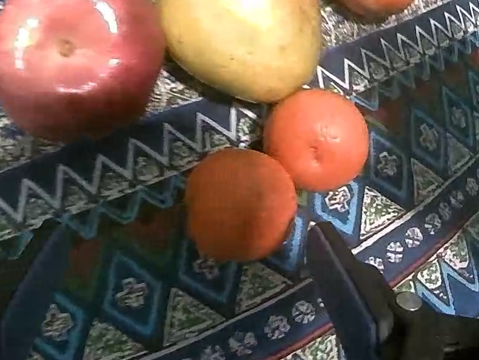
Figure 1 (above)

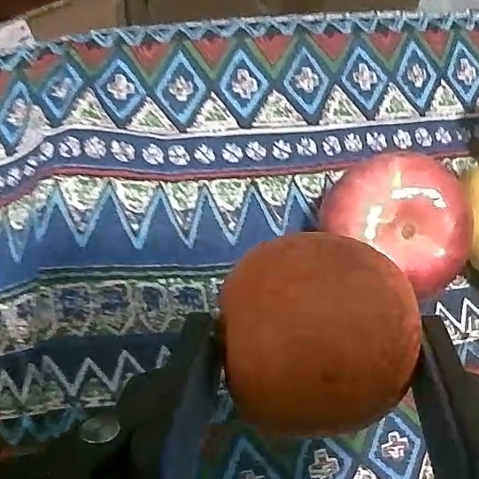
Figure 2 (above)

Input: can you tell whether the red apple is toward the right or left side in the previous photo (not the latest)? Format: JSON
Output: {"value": "left"}
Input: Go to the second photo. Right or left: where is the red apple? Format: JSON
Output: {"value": "right"}
